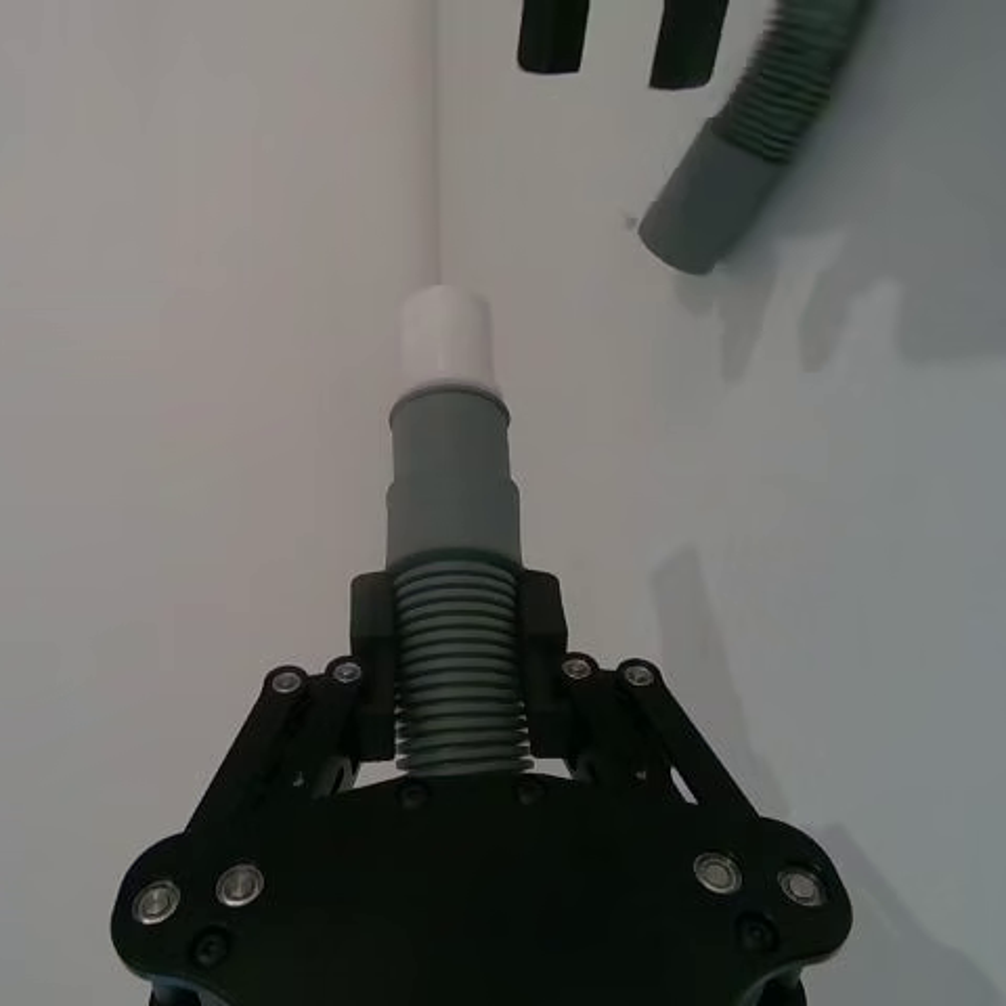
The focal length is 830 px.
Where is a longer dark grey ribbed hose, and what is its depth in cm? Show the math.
Pixel: (717, 189)
Edges: (726, 104), (797, 149)
Size in pixels = sqrt((797 - 726)**2 + (149 - 104)**2) = 84 px
Actual size ~ 2.4 cm
Depth = focal length * actual size / size in pixels = 830 * 2.4 / 84 = 23.7 cm
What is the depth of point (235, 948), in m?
0.099
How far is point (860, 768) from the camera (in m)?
0.197
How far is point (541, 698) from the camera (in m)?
0.145
